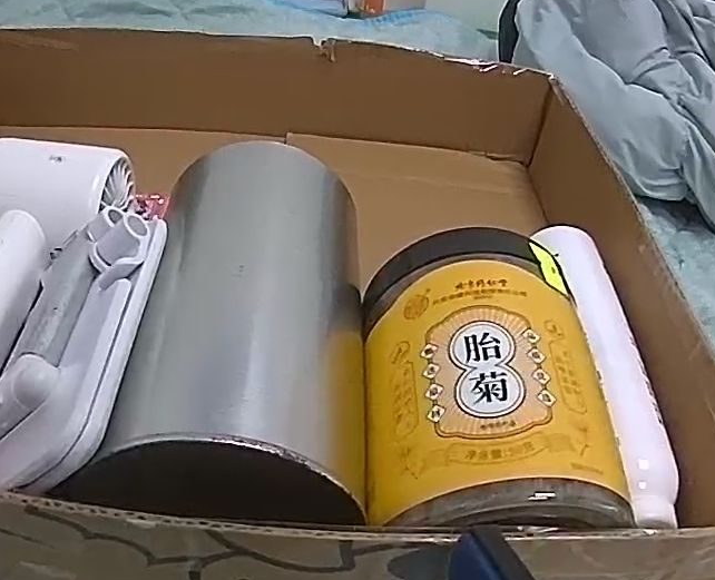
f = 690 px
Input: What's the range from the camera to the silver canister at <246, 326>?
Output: approximately 18.8 cm
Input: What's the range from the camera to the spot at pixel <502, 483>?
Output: approximately 15.8 cm
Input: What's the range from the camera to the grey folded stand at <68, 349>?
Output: approximately 18.2 cm
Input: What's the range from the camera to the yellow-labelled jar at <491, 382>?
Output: approximately 17.9 cm
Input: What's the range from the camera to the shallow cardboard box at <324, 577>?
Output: approximately 16.5 cm
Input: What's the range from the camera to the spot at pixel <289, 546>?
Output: approximately 15.5 cm
